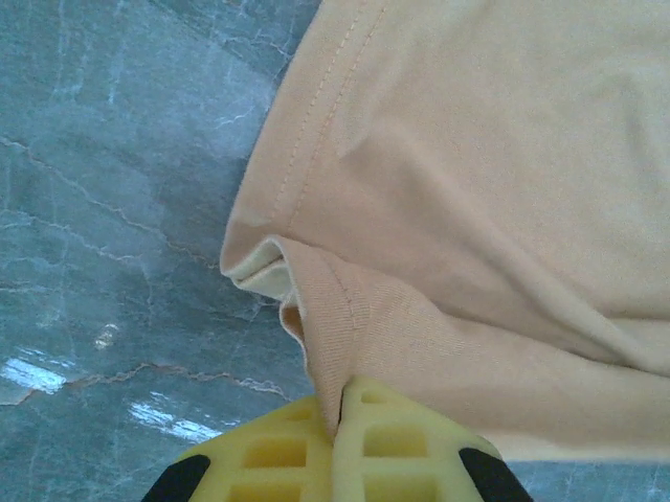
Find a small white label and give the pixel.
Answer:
not in view
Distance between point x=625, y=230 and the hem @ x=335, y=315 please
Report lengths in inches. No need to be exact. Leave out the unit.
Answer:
5
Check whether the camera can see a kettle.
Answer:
no
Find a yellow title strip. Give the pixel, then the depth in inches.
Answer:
no yellow title strip visible
